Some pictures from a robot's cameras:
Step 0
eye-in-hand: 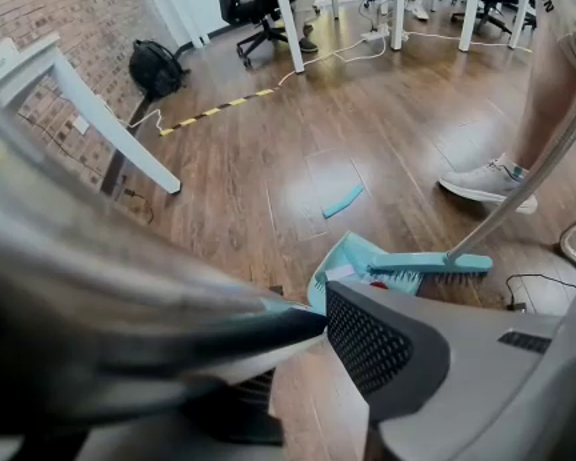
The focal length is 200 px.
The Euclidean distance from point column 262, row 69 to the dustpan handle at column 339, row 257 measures 1383 millimeters.
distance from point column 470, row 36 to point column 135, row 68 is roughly 2800 millimeters
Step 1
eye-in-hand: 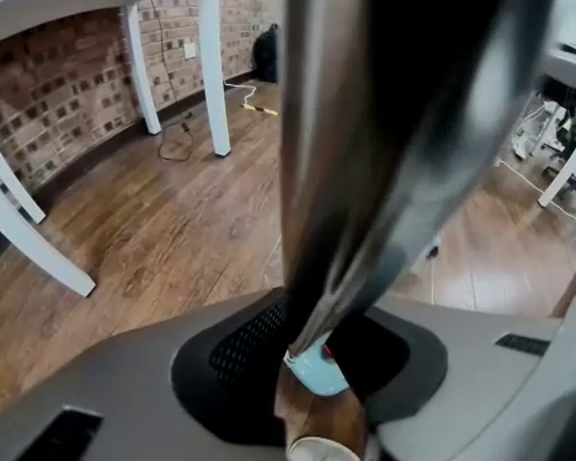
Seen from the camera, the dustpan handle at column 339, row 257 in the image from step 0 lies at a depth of 579 millimeters.
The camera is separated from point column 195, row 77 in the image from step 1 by 1046 millimeters.
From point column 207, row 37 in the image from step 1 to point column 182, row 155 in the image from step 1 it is 536 millimeters.
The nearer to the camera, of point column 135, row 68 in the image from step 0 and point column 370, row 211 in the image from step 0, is point column 370, row 211 in the image from step 0.
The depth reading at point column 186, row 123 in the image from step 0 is 1085 millimeters.
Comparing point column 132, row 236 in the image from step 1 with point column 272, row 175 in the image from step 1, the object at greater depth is point column 272, row 175 in the image from step 1.
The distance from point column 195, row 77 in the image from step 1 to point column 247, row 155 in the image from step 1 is 808 millimeters.
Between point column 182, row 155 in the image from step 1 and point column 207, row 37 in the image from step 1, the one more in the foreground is point column 207, row 37 in the image from step 1.
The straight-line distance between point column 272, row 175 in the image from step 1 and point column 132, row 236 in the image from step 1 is 567 millimeters.
